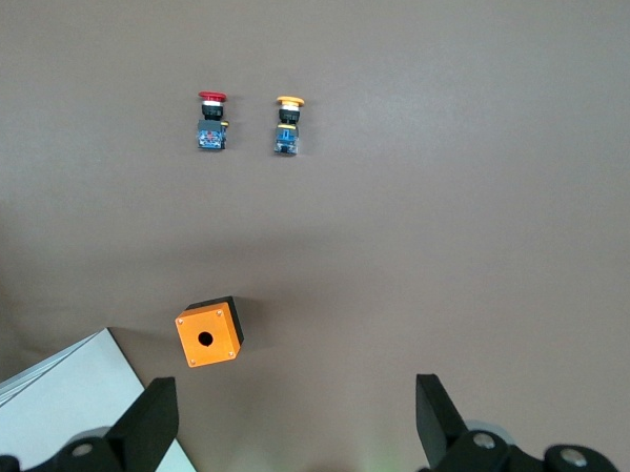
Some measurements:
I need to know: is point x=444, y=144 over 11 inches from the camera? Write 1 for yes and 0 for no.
1
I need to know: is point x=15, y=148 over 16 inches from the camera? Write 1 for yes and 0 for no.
1
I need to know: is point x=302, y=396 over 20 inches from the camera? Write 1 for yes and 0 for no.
1
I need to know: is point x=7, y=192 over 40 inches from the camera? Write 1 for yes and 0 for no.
0
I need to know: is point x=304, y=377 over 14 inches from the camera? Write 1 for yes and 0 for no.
1
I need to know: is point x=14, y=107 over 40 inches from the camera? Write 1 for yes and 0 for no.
0
